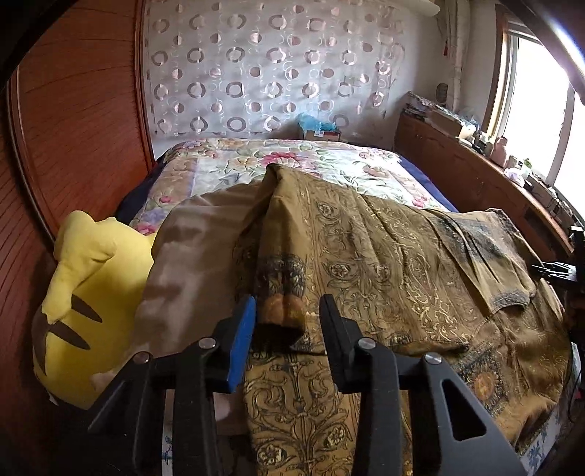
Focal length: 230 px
Comparing the garment seen at (365, 249) and the bed seen at (255, 161), the more distant object is the bed.
The camera's distance to pixel (254, 173) comes out to 87.4 centimetres.
From the garment seen at (365, 249) to pixel (254, 173) it is 75.9 centimetres.
Relative to the camera, pixel (226, 349) sits at a depth of 7.3 centimetres.
From the lens, pixel (328, 251) is about 19.5 centimetres away.
